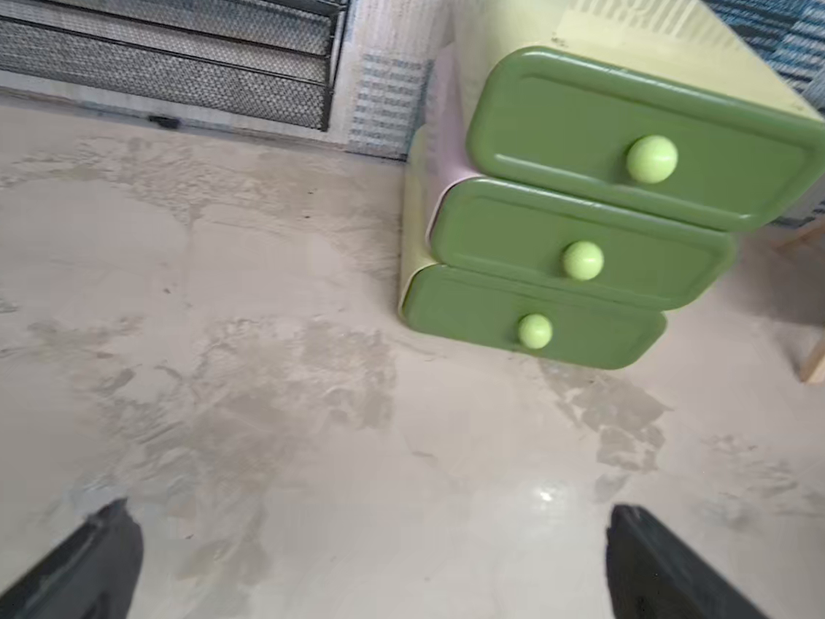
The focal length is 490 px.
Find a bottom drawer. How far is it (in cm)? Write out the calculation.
Location: (461, 305)
Edge pixels: (406, 292), (651, 345)
Size in pixels = √((651 − 406)² + (345 − 292)²) = 251 px
Physical size ≈ 19.5 cm
Distance from the camera = focal length × physical size / size in pixels = 490 × 19.5 / 251 = 38.1 cm
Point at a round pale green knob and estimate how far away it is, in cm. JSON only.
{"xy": [651, 159], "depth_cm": 25.1}
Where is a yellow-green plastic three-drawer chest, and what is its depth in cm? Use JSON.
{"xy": [612, 141], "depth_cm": 25.5}
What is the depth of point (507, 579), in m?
0.285
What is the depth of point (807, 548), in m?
0.339
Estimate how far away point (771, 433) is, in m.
0.403
